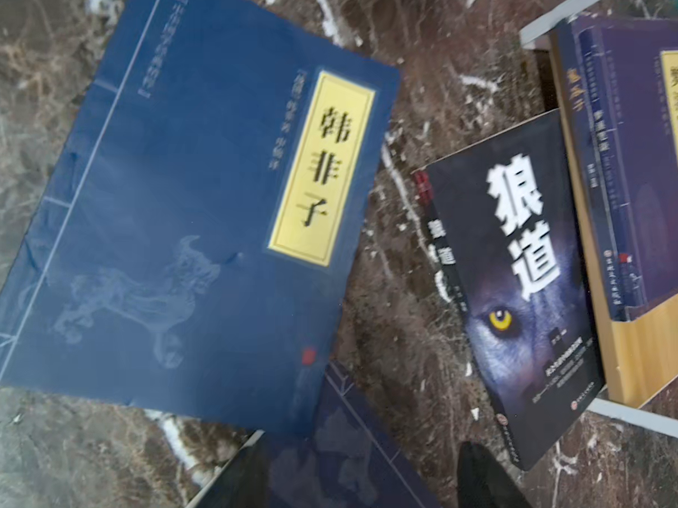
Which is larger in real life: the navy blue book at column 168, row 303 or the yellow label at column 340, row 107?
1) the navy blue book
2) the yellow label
1
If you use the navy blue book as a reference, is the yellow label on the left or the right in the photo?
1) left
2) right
2
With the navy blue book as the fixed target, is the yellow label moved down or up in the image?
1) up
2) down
2
